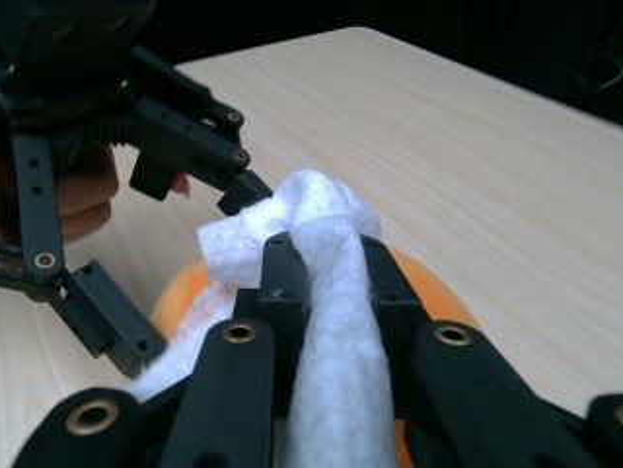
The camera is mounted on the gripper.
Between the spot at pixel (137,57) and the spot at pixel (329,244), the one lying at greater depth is the spot at pixel (137,57).
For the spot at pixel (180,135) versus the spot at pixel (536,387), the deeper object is the spot at pixel (536,387).
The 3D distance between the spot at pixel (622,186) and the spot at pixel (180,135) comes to 36 centimetres.
